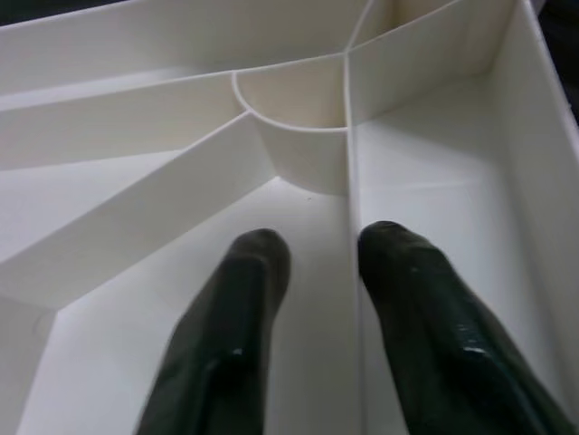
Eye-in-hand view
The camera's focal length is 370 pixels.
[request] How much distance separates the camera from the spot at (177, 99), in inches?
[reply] about 5.6 inches
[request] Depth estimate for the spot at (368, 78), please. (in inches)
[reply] about 5.1 inches
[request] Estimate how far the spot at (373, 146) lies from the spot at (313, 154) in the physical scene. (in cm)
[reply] about 2.6 centimeters
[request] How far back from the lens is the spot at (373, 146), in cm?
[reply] about 13.5 centimeters
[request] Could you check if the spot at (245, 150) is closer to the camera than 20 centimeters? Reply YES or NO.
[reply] YES
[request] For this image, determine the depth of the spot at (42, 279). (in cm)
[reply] about 13.0 centimeters
